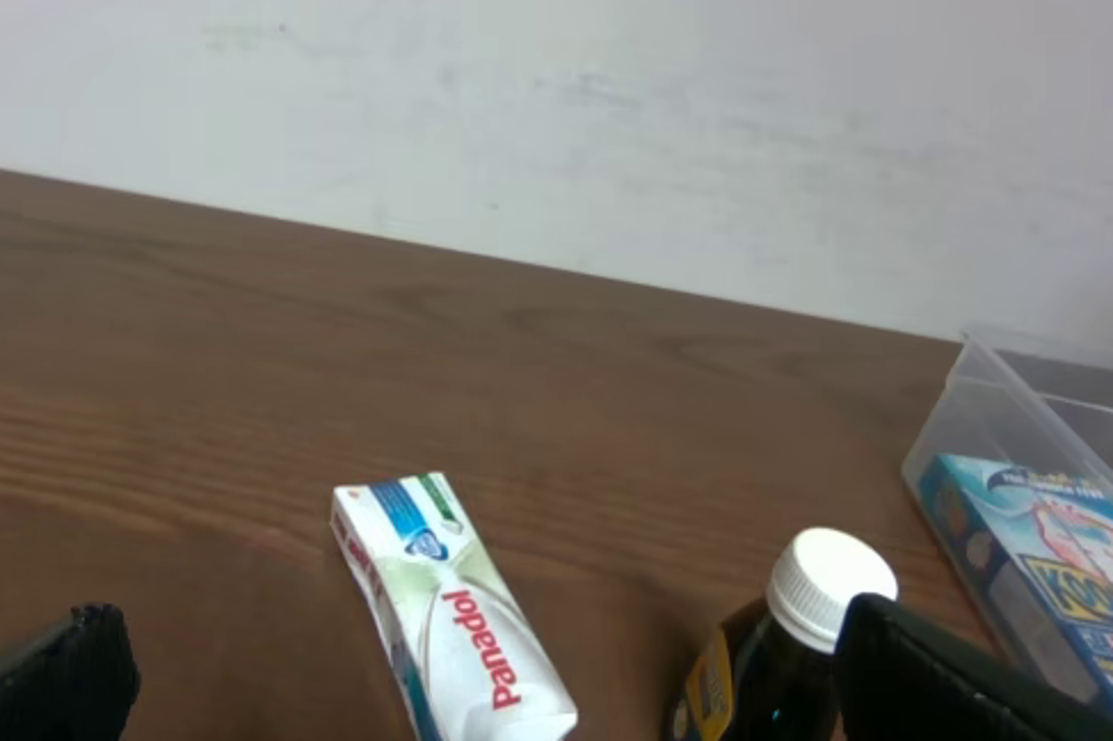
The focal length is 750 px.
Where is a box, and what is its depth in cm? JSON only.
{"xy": [490, 705], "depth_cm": 24.2}
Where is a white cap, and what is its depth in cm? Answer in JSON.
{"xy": [830, 568], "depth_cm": 20.6}
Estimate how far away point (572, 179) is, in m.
0.583
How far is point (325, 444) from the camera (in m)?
0.386
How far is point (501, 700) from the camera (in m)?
0.244
